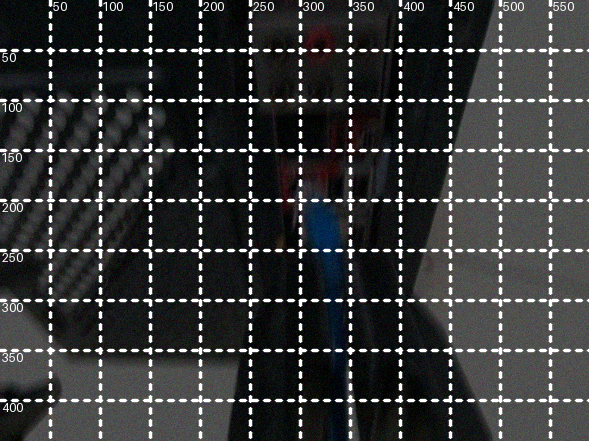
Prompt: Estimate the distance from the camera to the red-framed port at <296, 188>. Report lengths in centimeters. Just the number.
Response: 12.7

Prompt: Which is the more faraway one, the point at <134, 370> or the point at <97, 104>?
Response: point at <134, 370>

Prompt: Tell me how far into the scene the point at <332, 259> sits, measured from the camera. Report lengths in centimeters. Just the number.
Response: 9.4

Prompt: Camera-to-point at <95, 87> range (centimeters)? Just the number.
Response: 10.4

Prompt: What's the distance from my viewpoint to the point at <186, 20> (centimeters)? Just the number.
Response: 9.4

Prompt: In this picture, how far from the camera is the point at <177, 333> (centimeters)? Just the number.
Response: 19.3

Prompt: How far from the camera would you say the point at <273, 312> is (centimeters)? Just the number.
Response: 6.8

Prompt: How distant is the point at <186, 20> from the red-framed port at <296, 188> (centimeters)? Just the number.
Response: 6.0

